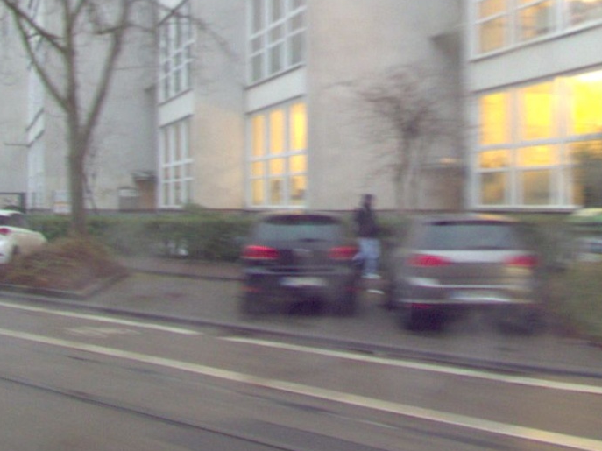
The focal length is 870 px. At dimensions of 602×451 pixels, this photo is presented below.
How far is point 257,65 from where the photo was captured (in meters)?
27.5

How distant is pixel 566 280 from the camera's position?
12824mm

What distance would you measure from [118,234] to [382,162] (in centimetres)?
826

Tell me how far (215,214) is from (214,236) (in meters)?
4.43

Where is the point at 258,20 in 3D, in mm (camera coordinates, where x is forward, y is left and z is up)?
(27453, 1335, 6317)

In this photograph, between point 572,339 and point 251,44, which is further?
point 251,44

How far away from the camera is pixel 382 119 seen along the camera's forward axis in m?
23.0

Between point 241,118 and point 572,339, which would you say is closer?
point 572,339

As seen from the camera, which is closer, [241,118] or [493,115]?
[493,115]

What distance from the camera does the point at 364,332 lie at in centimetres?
1086

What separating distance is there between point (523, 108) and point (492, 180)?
4180 mm

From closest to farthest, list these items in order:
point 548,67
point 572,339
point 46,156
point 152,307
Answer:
point 572,339 < point 152,307 < point 548,67 < point 46,156

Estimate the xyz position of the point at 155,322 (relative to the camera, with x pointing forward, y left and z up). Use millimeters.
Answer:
(12454, 2039, -1328)

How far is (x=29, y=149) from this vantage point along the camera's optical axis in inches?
1653

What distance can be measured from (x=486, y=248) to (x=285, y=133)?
14.5 meters

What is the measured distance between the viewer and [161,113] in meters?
31.6

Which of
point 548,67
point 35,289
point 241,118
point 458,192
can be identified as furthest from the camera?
point 241,118

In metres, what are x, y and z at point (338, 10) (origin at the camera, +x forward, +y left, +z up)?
(22.53, -1.00, 5.43)

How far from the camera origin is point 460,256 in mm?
10370

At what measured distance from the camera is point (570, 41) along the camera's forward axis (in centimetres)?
1829

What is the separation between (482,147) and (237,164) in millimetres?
8509

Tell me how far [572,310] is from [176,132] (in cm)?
2132

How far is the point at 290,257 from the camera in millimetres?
12043
